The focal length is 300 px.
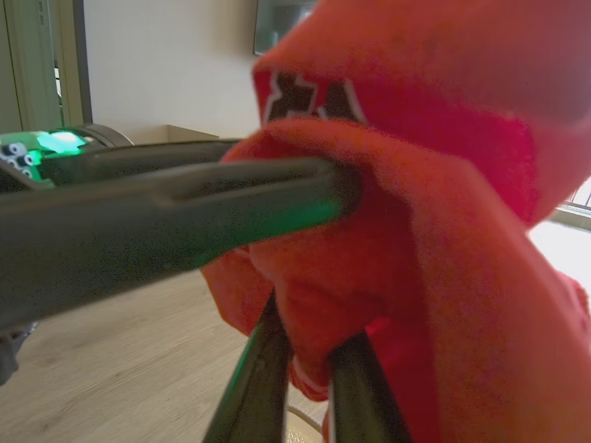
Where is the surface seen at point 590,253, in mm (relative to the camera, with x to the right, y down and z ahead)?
(2035, 219, 1986)

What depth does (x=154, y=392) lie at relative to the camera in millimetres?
693

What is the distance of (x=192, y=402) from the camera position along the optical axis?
68.0 cm

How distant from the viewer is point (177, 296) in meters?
1.036

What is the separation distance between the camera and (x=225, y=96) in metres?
1.661

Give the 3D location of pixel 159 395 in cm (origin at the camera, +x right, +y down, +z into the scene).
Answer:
(-30.2, 38.8, 68.5)

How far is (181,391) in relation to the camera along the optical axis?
70.2 cm

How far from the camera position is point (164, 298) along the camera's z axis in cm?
102.3

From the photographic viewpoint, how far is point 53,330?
2.742 ft

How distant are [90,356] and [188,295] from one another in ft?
1.084

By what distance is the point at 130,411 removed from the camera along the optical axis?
0.646 m

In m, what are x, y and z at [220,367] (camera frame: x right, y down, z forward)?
(-0.190, 0.369, 0.781)

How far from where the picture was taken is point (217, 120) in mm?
1663
